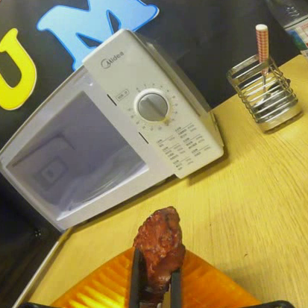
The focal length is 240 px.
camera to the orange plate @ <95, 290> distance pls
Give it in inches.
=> 3.6
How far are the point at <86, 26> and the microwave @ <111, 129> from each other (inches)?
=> 21.7
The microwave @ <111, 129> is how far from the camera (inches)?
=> 14.5
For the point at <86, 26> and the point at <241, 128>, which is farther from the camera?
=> point at <86, 26>
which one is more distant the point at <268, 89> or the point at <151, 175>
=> point at <151, 175>
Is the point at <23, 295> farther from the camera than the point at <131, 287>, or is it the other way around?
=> point at <23, 295>
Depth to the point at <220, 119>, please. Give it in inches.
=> 20.2
